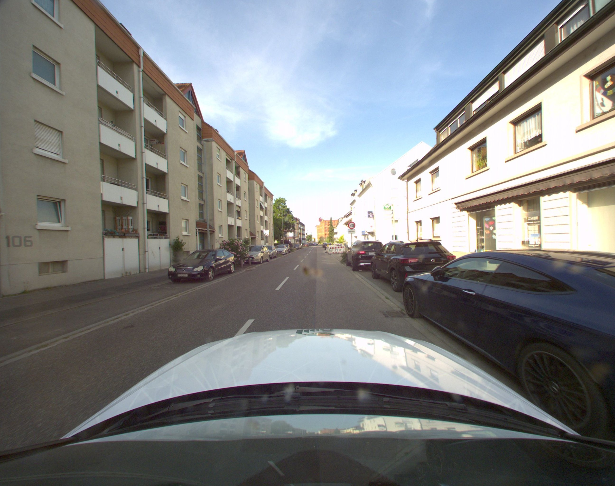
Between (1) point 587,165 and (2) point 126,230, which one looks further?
(2) point 126,230

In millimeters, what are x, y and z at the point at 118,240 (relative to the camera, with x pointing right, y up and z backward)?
(-10078, 74, -11976)

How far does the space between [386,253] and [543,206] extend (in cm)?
561

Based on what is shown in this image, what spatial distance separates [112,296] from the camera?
7.56 meters

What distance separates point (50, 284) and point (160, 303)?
615 centimetres

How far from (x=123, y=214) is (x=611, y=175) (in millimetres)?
20135

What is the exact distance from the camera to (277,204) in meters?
77.4

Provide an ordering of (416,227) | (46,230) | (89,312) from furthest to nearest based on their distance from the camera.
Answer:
(416,227) → (46,230) → (89,312)

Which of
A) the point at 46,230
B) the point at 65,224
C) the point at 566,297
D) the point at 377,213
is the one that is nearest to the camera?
the point at 566,297

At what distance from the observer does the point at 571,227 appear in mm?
7109

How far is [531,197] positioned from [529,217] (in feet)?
3.19

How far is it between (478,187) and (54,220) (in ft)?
60.7

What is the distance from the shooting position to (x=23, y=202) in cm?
816

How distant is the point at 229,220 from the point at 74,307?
71.4ft

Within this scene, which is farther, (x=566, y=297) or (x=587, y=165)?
(x=587, y=165)

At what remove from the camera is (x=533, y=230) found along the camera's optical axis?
29.7 ft

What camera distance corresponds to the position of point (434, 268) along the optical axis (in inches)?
147

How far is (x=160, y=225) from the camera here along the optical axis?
16.5 m

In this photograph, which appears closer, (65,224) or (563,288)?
(563,288)

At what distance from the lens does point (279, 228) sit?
226 feet

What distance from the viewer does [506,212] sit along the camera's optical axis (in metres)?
9.53

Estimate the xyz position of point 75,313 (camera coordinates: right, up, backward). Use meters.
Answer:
(-5.87, -1.76, -5.70)

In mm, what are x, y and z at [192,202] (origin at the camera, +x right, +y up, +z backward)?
(-10015, 3211, -19225)
